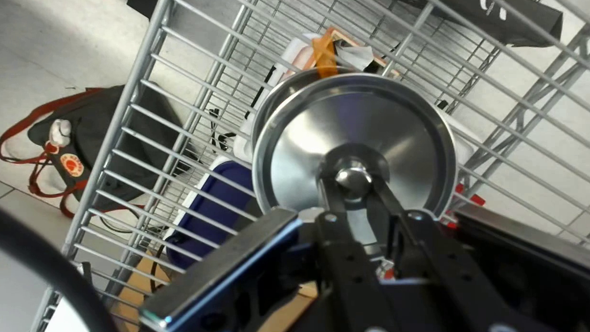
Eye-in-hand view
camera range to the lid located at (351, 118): 0.18 m.
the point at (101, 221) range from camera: 1.10 m.
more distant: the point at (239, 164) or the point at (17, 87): The point at (17, 87).
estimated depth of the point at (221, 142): 0.98 m.
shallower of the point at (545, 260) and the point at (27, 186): The point at (545, 260).
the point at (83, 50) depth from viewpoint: 0.89 m.
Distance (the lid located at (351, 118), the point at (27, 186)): 1.15 m.
